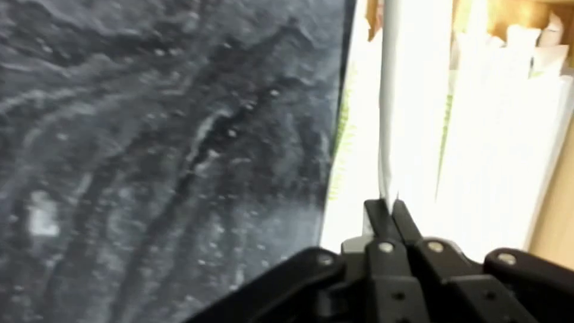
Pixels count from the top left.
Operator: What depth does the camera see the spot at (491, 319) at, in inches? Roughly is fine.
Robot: Its depth is about 3 inches.
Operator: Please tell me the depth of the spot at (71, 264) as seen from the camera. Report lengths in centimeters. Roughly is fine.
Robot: About 16 centimeters.
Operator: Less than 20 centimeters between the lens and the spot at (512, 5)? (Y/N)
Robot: N
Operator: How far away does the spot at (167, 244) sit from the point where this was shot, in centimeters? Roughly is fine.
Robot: Approximately 17 centimeters.
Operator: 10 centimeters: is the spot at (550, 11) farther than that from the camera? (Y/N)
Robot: Y
